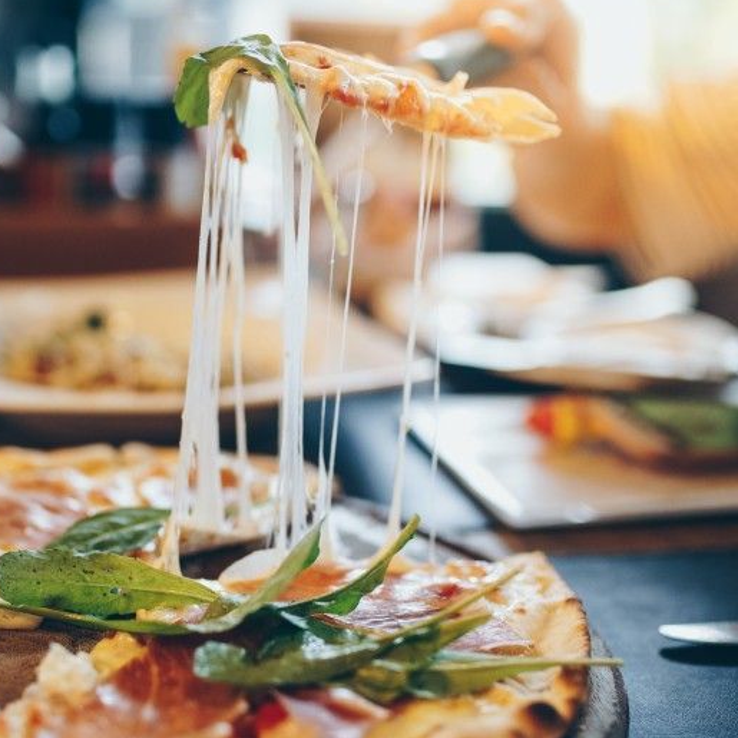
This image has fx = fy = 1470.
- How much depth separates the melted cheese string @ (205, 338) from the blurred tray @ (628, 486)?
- 115mm.
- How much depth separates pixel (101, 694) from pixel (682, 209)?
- 486mm.
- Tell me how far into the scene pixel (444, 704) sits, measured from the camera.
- 419mm.
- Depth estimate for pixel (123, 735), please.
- 403mm.
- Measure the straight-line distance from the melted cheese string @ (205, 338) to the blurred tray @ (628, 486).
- 213mm.
